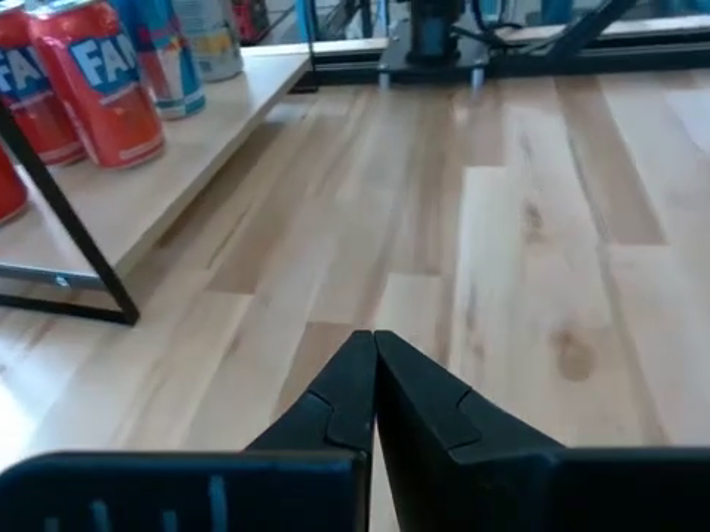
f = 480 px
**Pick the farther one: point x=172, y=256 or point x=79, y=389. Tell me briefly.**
It would be point x=172, y=256.

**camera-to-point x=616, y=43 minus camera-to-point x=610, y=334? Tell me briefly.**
Depth difference is 28.9 centimetres.

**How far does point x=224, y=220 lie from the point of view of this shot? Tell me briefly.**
Its depth is about 40.0 centimetres.

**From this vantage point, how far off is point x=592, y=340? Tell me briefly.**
26.9 centimetres or so.

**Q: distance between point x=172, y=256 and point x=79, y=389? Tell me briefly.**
Straight line: 12.6 centimetres.

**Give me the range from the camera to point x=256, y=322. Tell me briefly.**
Estimated at 30.6 centimetres.

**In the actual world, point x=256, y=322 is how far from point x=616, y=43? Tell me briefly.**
It's about 52.9 centimetres.

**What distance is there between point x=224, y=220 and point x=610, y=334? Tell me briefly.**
I'd say 29.3 centimetres.

